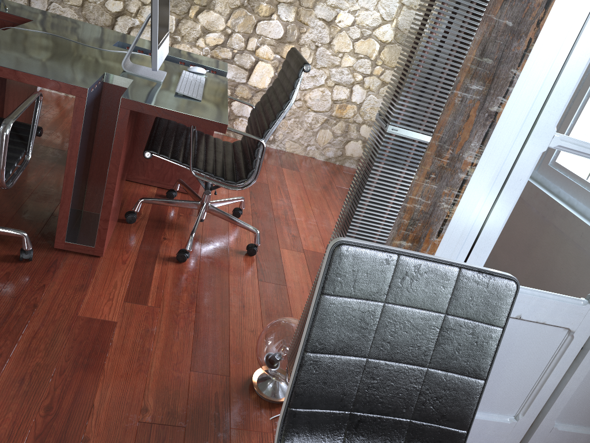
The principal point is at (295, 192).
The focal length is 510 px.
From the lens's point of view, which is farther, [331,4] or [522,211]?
[331,4]

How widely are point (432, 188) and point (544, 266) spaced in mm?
470

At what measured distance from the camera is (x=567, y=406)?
5.76 feet

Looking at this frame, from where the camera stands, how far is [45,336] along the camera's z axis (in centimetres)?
175

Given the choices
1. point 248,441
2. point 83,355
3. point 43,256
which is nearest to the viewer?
point 248,441

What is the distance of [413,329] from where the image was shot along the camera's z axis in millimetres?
1053

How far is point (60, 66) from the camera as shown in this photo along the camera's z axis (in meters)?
2.08

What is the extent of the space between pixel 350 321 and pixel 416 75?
0.57 m

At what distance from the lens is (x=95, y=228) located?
7.72ft

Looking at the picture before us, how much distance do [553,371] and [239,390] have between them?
1.05 meters

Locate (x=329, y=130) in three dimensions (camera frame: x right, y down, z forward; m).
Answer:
(0.30, -0.54, 4.35)

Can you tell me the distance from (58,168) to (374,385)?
2405 millimetres

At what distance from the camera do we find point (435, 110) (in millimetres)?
1216

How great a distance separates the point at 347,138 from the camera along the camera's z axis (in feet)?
14.4

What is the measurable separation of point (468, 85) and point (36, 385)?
151 cm

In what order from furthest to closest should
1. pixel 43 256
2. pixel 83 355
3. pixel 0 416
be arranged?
1. pixel 43 256
2. pixel 83 355
3. pixel 0 416

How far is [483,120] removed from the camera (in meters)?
1.24

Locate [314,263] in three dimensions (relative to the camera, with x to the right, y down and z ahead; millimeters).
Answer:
(105, 385, 2768)

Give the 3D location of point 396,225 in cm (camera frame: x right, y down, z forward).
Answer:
(26, 9, 133)

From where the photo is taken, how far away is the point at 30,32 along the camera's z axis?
2.43m

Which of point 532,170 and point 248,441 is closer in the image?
point 532,170

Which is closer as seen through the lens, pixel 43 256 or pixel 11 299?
pixel 11 299

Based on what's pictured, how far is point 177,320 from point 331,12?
9.20 feet
